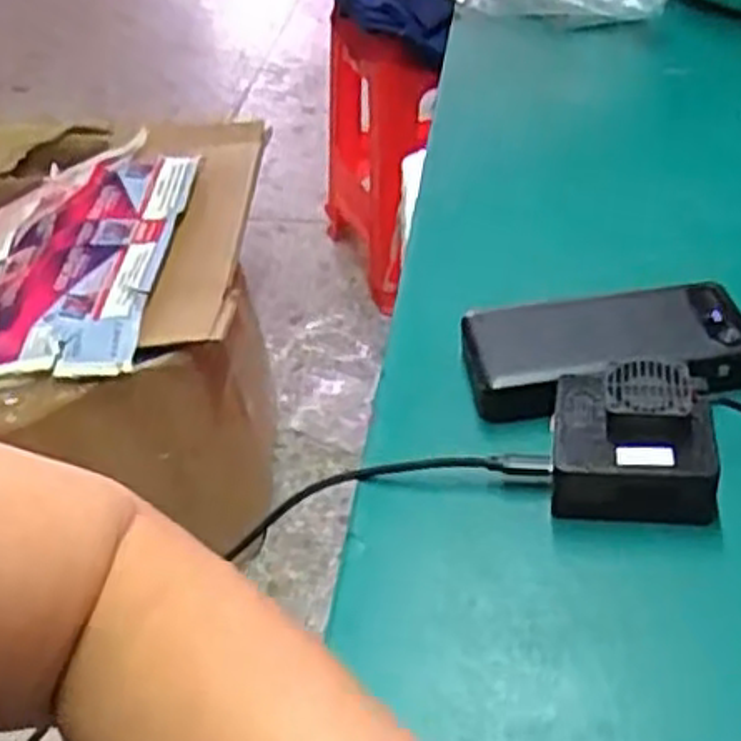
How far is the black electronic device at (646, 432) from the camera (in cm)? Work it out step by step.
Edges: (551, 448), (718, 448)
Physical size ≈ 8.1 cm
Size in the image = 718 - 551 = 167 px
Focal length ≈ 1010 px
Distance = focal length * physical size / size in the image = 1010 * 8.1 / 167 = 49.0 cm
